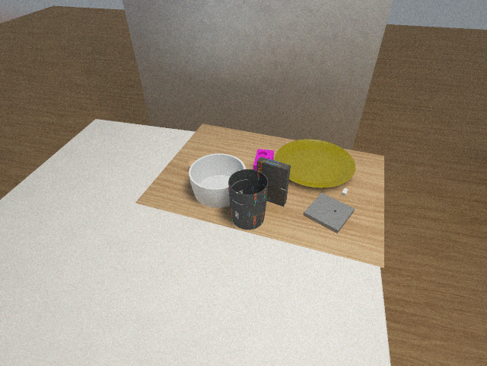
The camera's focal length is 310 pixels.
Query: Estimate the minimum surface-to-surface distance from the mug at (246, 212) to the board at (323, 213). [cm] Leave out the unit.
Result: 8.7
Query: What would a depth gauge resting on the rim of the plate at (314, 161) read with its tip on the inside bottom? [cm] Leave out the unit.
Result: 1.3
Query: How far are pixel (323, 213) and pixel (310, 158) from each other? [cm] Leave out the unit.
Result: 21.4
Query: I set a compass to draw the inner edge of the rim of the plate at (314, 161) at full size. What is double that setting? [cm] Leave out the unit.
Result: 20.4
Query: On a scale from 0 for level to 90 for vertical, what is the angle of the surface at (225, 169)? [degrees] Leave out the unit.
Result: 83
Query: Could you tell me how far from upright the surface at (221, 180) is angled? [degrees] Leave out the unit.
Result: 90
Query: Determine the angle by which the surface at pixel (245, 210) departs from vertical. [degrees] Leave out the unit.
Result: 2
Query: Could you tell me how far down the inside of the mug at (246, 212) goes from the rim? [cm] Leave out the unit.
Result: 10.3
